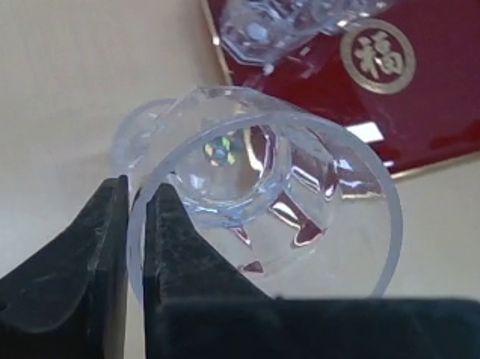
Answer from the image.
Relative to the camera, the gold emblem seen at [378, 55] sits at a depth of 40.7 centimeters.
The distance between the lens and the dark red tray seen at [476, 89] is 41.4 centimeters.
From the image, the width of the gold emblem seen at [378, 55] is estimated at 5.5 centimeters.
